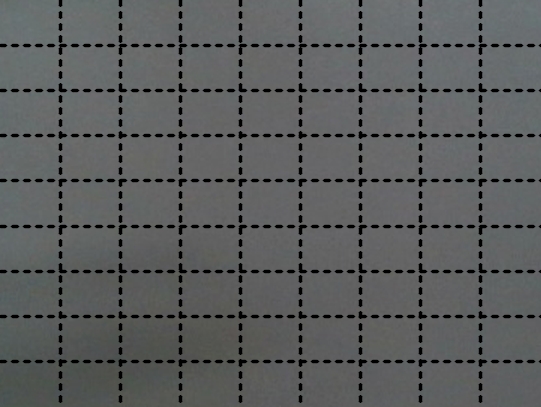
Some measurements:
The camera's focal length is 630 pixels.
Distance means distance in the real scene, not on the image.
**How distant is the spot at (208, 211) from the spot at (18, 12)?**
Close to 23.0 cm.

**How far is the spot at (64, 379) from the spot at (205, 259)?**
My estimate is 18.3 cm.

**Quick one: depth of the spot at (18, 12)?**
It's 53.4 cm away.

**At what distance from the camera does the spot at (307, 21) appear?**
53.8 cm.

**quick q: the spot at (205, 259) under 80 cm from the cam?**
Yes.

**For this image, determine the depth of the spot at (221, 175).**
56.4 cm, roughly.

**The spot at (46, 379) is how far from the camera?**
The camera is 60.3 cm from the spot at (46, 379).

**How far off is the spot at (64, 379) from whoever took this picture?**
Its depth is about 60.3 cm.

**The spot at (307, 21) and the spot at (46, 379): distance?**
I'd say 41.3 cm.

